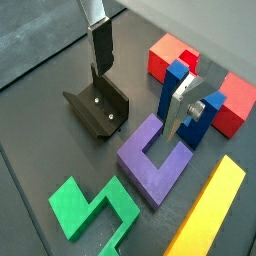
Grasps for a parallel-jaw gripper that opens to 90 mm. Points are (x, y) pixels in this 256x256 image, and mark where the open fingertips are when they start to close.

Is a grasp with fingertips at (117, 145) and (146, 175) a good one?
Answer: No

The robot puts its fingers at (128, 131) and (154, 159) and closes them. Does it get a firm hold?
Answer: Yes

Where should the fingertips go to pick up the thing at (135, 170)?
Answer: [[160, 156], [173, 204]]

